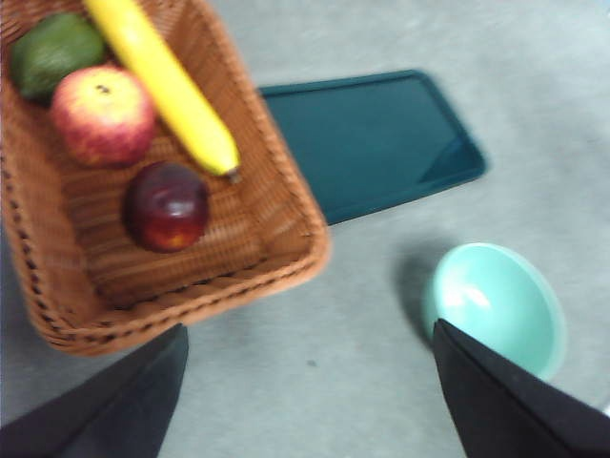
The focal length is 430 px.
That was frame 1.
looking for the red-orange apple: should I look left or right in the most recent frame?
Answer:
left
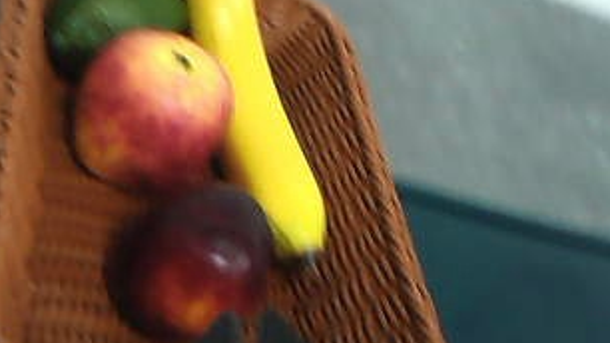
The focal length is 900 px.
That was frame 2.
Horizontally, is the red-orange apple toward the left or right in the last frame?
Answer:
left
